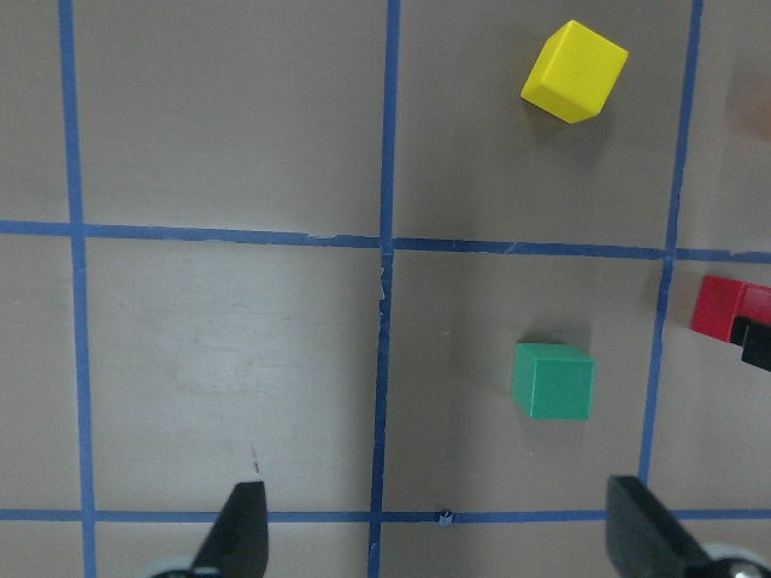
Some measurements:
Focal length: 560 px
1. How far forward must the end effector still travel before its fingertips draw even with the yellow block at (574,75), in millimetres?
260
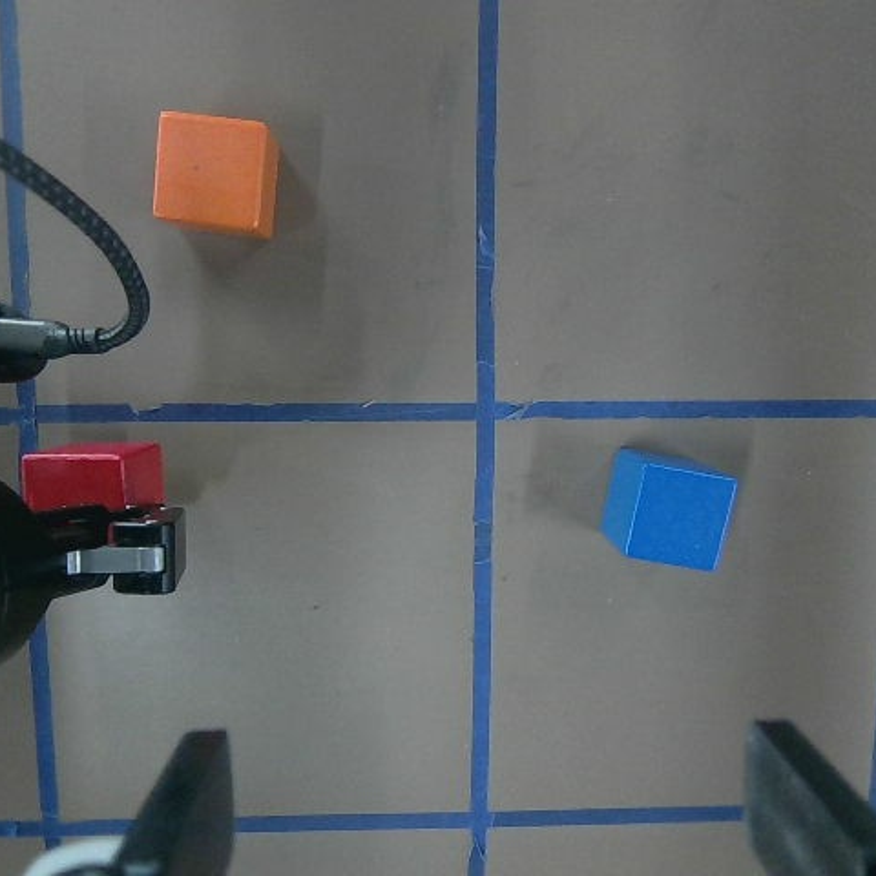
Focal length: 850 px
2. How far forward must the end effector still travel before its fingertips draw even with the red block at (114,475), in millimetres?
234
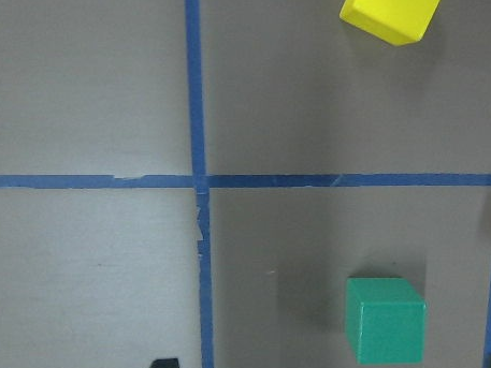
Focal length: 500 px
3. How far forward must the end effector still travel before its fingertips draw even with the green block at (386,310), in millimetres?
191
